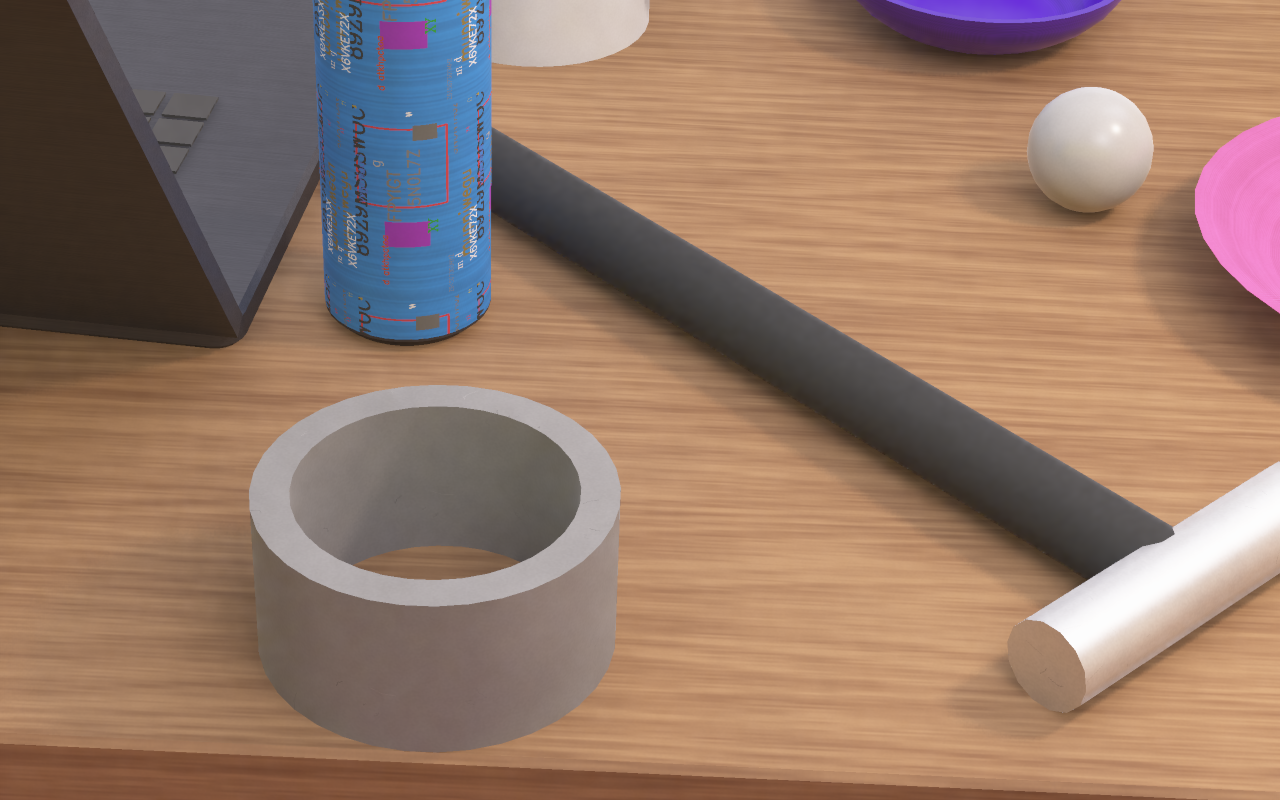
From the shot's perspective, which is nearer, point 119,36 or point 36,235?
point 36,235

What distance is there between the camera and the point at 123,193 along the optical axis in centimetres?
72.6

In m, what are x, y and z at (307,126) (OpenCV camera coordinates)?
(-0.116, -0.095, 0.921)

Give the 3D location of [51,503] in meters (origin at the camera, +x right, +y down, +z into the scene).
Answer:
(-0.169, 0.030, 0.757)

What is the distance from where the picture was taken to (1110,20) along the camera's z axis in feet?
3.404

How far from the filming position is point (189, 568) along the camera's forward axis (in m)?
0.735

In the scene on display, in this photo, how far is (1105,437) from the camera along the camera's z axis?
80.2 cm

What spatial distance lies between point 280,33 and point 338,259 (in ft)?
0.620

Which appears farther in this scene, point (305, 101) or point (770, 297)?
point (305, 101)

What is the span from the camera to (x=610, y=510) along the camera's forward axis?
68.4 cm

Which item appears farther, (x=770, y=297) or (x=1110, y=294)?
(x=1110, y=294)

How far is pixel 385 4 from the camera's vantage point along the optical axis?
75.9 centimetres

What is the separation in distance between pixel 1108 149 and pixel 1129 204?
40mm

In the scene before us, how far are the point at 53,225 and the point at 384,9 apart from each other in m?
0.113

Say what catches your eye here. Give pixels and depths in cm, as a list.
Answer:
- hammer [932, 440]: 76.3 cm

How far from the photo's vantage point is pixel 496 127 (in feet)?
3.116

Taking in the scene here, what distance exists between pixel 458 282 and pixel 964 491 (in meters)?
0.174

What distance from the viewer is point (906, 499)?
773 mm
